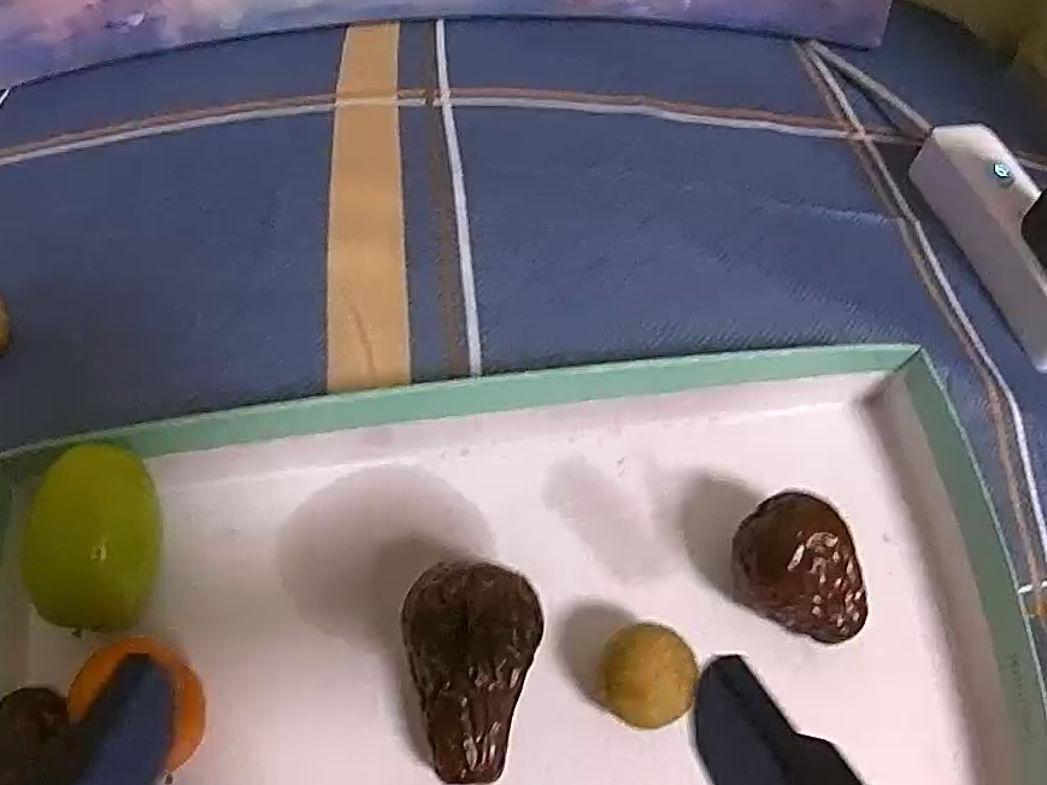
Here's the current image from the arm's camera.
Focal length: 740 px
[request] Considering the location of the wrinkled brown avocado at (475, 624), what displacement along the camera's left/right, up/down and forward/back would the green fruit at (93, 531) need to reach it?
A. 9.3 cm to the right, then 1.9 cm down, then 0.7 cm back
B. 9.3 cm to the left, then 1.9 cm down, then 0.7 cm back
[reply] A
[request] Does the wrinkled brown avocado span more than 6 cm in width?
A. Yes
B. No
[reply] B
